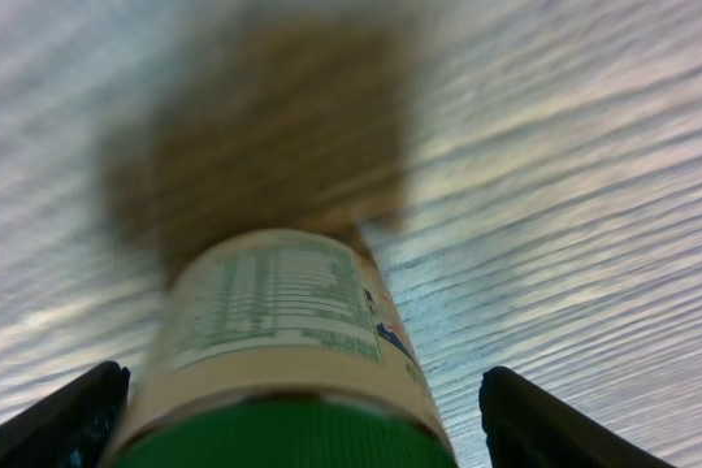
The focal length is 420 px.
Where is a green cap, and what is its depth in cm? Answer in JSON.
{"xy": [272, 434], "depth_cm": 5.9}
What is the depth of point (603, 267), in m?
0.132
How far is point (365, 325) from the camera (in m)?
0.084
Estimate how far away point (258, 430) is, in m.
0.059
